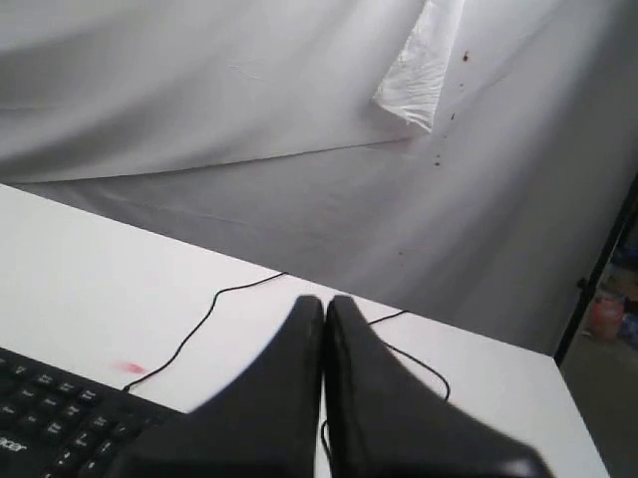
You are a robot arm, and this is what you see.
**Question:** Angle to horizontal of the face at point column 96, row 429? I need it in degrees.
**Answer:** 3

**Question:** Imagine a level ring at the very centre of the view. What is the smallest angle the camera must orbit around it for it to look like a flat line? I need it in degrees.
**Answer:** 21

